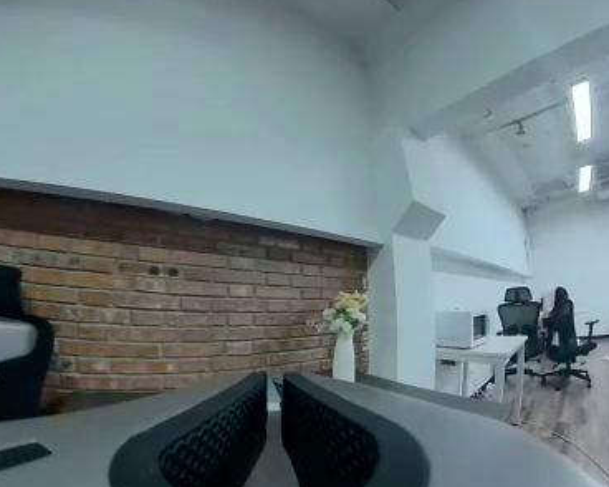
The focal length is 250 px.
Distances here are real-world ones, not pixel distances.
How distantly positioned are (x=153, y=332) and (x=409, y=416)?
3.069ft

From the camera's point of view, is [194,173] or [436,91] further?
[436,91]

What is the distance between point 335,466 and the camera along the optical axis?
2.62 inches

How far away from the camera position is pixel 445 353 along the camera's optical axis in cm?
152.7

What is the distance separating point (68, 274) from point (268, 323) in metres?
0.799

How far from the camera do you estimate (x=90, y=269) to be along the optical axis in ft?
2.212

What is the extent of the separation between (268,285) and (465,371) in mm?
2215

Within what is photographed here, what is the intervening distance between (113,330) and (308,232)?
88.4 cm

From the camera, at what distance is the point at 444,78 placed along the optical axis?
1.221 m

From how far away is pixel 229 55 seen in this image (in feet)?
3.350

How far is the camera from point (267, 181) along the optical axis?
1.013 m

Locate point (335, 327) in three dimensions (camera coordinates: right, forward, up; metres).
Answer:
(0.127, 0.985, -0.338)

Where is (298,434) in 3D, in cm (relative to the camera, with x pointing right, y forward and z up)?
(-0.1, 8.8, -7.8)

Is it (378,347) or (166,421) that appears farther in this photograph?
(378,347)

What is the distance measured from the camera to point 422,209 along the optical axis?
1.357 metres

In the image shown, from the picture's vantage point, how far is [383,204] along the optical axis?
1.406 metres

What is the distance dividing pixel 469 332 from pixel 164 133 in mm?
2031

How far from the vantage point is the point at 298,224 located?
1.067 metres

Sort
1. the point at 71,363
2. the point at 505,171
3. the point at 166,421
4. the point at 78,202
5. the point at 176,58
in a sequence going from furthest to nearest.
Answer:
the point at 505,171
the point at 176,58
the point at 78,202
the point at 71,363
the point at 166,421

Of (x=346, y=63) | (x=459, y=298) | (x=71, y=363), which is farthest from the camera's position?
(x=459, y=298)

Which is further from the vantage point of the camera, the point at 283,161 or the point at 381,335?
the point at 381,335

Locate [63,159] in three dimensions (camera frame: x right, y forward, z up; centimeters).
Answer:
(-75.7, 56.7, 27.5)

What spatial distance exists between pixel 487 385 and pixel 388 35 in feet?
11.941
